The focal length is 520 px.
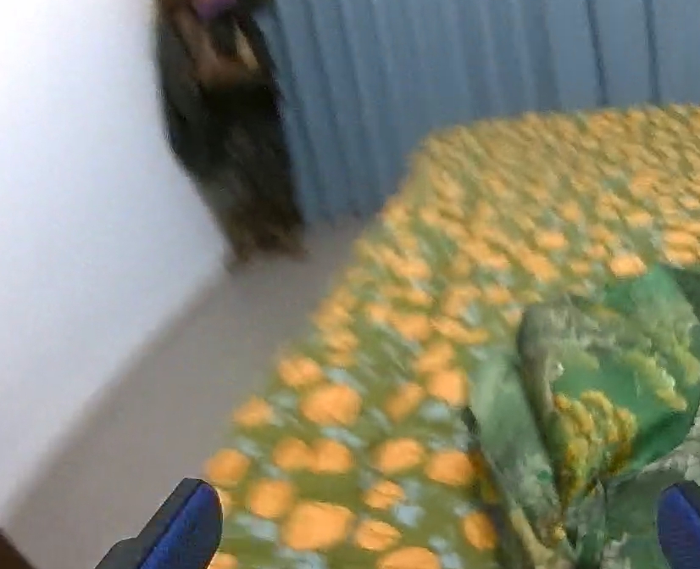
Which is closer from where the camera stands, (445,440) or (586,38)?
(445,440)

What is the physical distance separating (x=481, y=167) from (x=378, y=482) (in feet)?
2.812

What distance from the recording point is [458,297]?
0.619m

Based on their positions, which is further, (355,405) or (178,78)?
(178,78)

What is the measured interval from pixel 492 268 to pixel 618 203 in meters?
0.294

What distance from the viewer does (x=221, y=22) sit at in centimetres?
188.1

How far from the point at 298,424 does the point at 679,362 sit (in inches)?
12.63

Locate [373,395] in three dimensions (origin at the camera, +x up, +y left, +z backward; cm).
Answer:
(-10.2, -2.1, -47.6)

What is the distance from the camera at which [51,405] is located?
1.496 metres

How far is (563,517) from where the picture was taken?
0.629 ft

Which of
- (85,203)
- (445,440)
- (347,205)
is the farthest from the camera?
(347,205)

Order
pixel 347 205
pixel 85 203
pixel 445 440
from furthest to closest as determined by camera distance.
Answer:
pixel 347 205
pixel 85 203
pixel 445 440

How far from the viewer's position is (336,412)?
18.06 inches

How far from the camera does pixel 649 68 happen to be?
74.38 inches

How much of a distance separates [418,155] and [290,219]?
4.439ft

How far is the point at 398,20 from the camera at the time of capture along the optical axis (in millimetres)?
2131

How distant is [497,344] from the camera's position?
19.52 inches

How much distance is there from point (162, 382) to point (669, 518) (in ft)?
5.665

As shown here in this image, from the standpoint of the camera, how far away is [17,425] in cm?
135.6

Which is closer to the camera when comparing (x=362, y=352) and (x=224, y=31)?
(x=362, y=352)

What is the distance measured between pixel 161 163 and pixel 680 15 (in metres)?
2.304

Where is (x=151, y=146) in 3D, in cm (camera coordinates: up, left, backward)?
(58.8, 85.3, -205.4)

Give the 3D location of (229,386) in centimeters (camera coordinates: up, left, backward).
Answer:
(-29.6, 36.8, -152.1)
